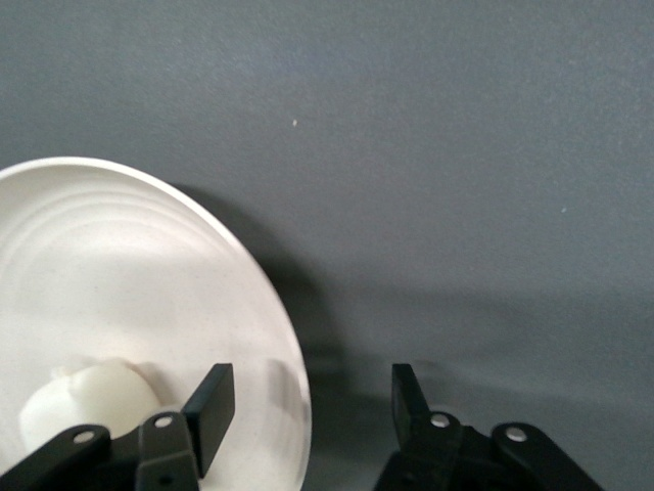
[INFO] closer to camera (the spot at (178, 428) vs the spot at (39, 131)): spot at (178, 428)
[INFO] viewer distance to the bun @ (88, 404) (millimetres): 192
[INFO] point-to-point distance the plate @ (134, 266)–the bun @ (88, 404) (millimetres): 73
[INFO] camera range to the plate @ (134, 266) (millimetres): 185
[INFO] range the spot at (339, 401) to the spot at (178, 428) (millimetres): 87
[INFO] the spot at (355, 398) distance to camera (millimetres): 180
